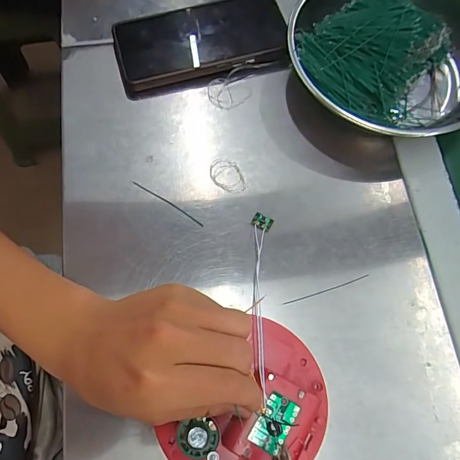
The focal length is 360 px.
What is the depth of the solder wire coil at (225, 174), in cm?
31.8
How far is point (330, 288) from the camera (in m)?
0.288
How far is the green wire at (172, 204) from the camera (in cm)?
31.0
